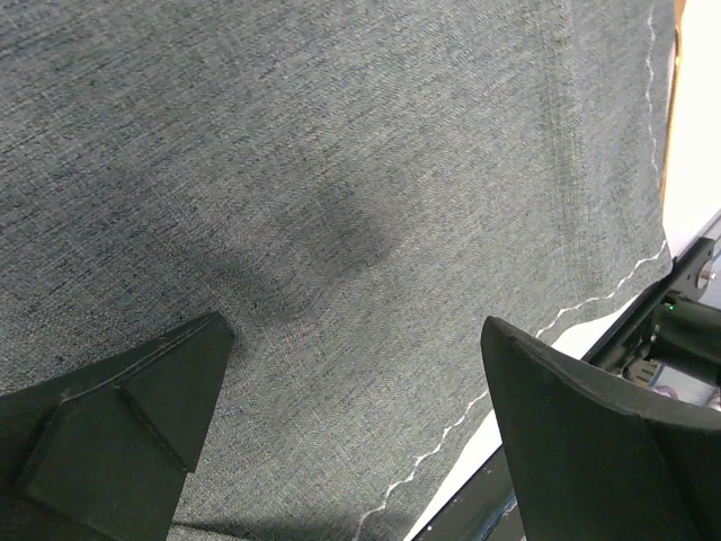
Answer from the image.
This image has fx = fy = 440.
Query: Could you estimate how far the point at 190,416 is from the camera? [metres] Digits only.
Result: 0.126
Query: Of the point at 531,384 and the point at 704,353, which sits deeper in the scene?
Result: point at 704,353
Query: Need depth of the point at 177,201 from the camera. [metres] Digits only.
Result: 0.130
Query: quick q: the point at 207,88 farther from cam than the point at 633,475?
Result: yes
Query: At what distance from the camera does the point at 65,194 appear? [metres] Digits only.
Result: 0.114
